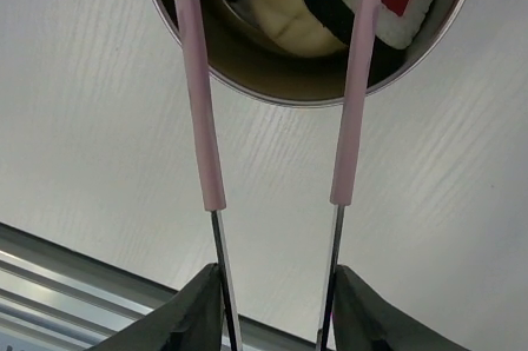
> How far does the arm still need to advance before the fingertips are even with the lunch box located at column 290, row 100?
0.075 m
